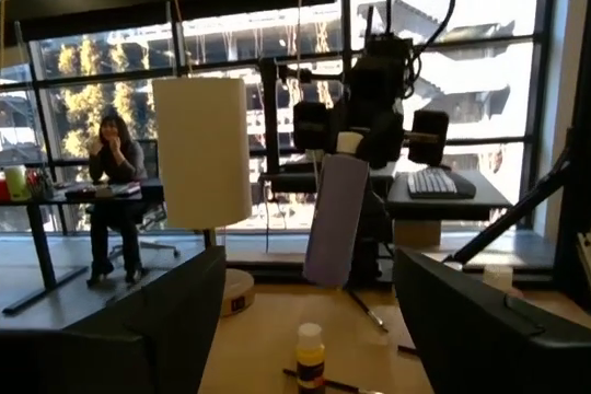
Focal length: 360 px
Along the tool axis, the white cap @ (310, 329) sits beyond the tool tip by 9.5 inches.
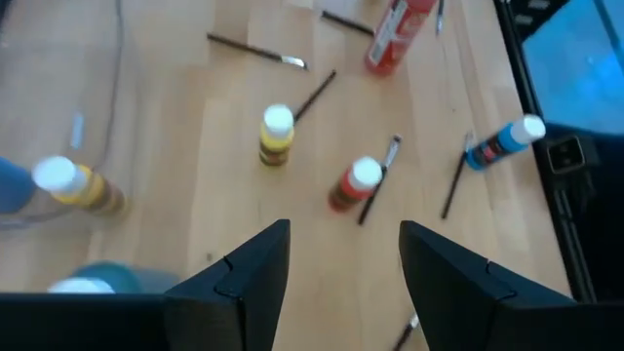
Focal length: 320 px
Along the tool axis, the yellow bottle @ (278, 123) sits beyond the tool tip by 7.6 inches.
